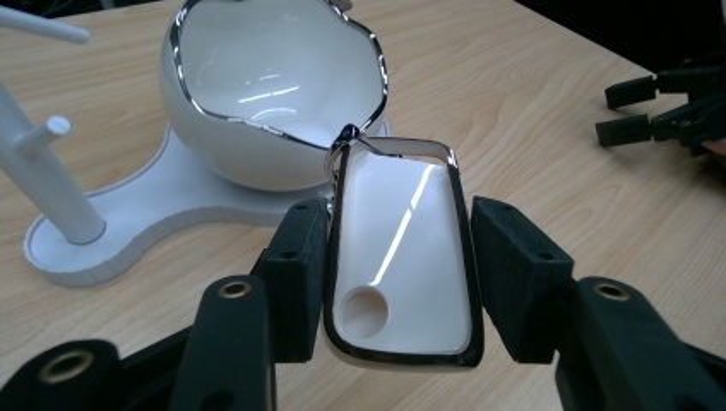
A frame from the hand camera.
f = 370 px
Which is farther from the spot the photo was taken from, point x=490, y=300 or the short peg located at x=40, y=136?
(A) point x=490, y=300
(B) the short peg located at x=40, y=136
B
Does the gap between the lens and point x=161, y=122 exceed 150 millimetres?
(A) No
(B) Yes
B
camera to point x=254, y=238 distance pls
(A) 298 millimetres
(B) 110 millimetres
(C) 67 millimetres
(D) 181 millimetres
A
